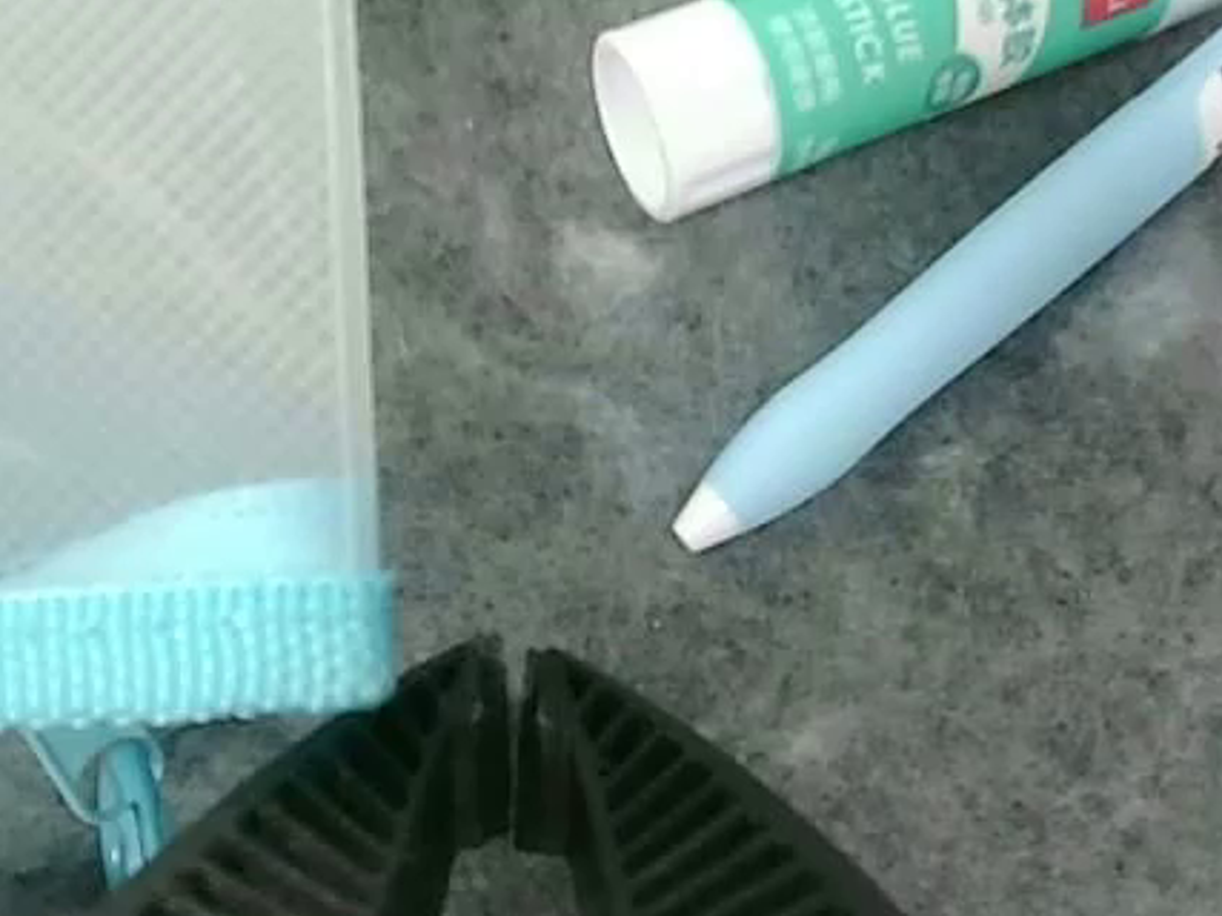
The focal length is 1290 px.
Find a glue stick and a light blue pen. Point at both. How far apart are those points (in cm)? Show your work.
Glue stick: at (748, 84), depth ≈ 13.9 cm
Light blue pen: at (1163, 141), depth ≈ 14.9 cm
Gap across the image ≈ 4.9 cm
Depth gap = 14.9 - 13.9 = 1.0 cm
Straight-line distance = sqrt(gap across the image^2 + depth gap^2) = sqrt(4.9^2 + 1.0^2) = 5.0 cm
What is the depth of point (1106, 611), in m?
0.15
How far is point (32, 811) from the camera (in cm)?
13.2
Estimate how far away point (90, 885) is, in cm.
13.2
